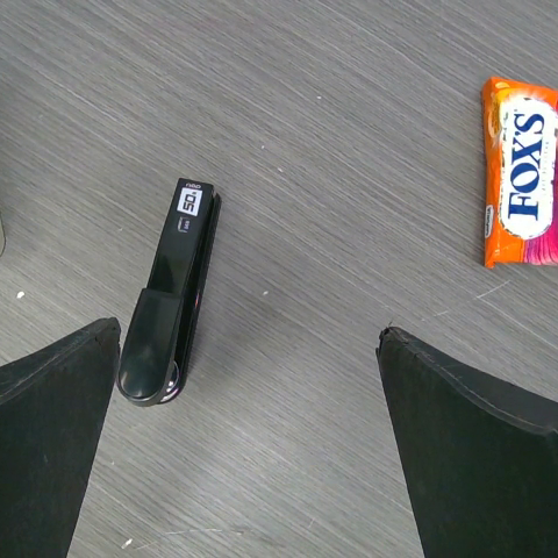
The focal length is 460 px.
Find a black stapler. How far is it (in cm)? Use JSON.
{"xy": [154, 363], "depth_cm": 25.4}
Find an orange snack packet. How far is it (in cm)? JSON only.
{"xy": [553, 142], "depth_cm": 31.0}
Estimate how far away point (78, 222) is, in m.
0.33
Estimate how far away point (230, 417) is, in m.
0.32
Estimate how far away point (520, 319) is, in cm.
32.8
